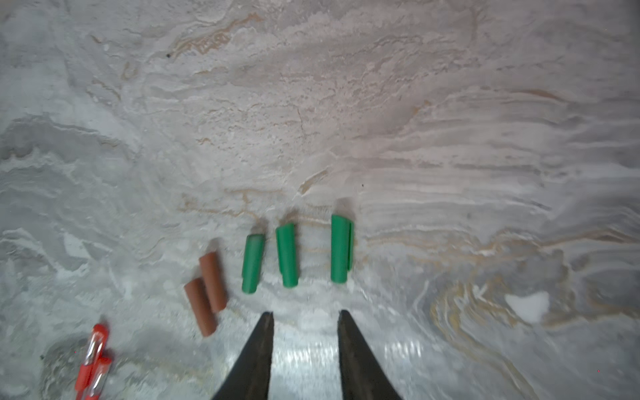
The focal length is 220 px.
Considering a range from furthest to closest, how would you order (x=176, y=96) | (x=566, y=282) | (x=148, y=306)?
(x=148, y=306) → (x=176, y=96) → (x=566, y=282)

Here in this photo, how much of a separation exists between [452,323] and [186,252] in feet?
0.650

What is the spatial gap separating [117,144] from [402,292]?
252mm

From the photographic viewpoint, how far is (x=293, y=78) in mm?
154

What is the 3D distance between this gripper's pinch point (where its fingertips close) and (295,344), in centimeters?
8.9

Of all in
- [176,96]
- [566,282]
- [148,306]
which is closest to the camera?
[566,282]

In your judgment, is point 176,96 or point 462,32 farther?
point 176,96

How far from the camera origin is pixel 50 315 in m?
0.228

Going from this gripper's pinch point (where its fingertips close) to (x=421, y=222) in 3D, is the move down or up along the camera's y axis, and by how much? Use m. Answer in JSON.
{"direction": "up", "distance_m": 0.035}

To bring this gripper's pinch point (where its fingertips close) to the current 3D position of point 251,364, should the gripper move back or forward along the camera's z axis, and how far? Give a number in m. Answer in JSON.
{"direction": "back", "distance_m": 0.028}

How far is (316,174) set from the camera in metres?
0.155

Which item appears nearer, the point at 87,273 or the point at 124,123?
the point at 124,123

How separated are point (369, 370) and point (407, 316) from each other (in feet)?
0.332

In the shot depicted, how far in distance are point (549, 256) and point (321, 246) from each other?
0.131m

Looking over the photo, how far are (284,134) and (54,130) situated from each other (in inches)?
8.93

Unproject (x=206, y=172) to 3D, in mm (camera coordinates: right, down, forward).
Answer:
(-76, -18, 175)

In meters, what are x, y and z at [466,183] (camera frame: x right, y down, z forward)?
(0.098, -0.008, 0.134)

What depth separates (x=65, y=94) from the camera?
0.668 feet

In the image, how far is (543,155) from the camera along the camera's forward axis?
0.409 ft

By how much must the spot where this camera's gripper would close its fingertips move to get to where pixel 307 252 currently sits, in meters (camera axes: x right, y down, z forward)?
(0.003, -0.013, 0.065)

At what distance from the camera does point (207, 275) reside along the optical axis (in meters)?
0.168

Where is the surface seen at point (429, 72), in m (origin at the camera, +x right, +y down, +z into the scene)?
(0.076, -0.071, 0.135)

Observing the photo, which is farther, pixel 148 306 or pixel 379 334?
pixel 148 306

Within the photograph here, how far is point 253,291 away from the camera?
6.42 inches

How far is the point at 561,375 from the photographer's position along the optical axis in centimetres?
12.9

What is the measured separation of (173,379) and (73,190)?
0.187 m

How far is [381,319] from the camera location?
0.495 feet
